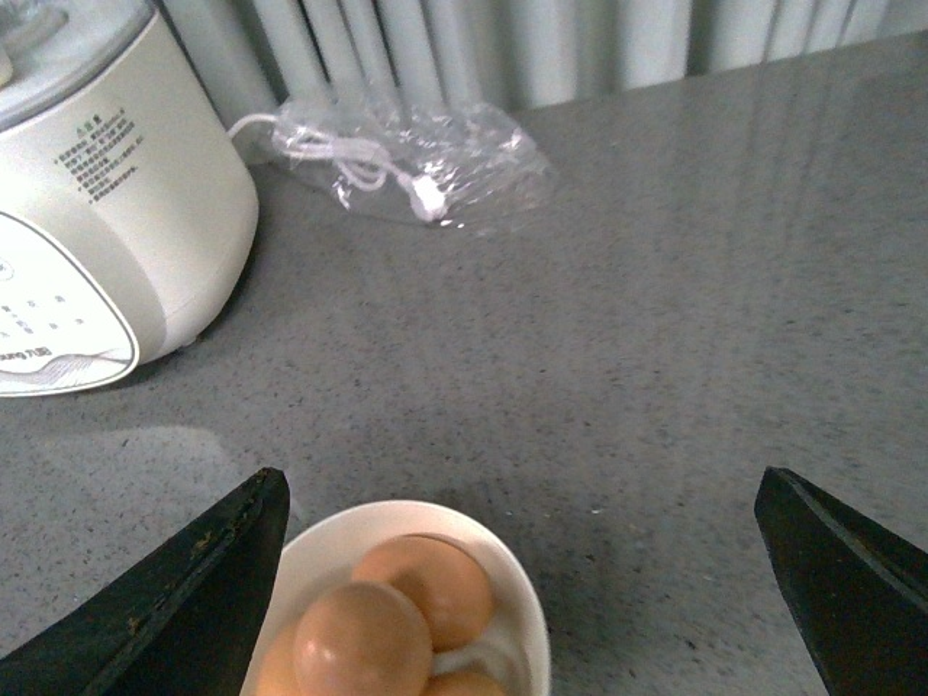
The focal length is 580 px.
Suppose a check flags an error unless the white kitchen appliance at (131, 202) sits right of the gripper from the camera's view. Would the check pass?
No
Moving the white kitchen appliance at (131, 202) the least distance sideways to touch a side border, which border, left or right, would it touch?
Left
